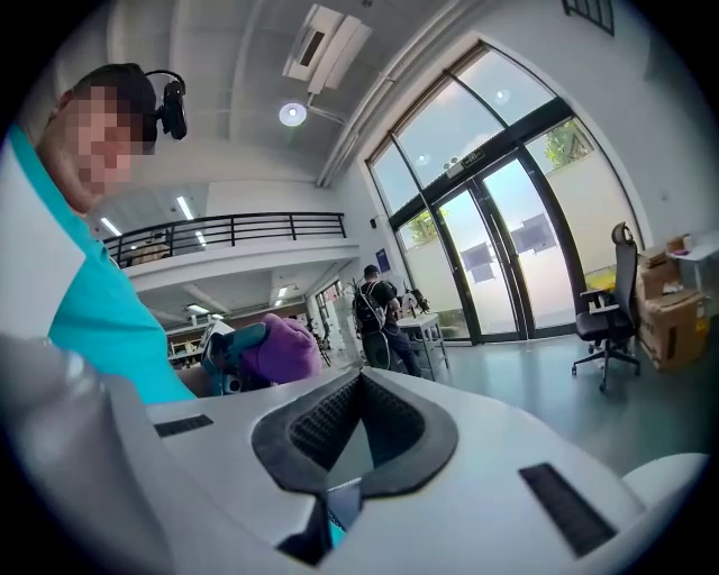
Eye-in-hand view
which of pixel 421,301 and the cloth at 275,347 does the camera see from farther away pixel 421,301
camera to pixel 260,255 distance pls 3.00 m
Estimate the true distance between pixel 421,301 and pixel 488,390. 1.73 m
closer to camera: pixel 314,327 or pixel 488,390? pixel 488,390
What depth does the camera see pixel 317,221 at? 4.07 m
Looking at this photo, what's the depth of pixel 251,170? 3.33 m
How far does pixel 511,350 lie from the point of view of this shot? 1.78 m
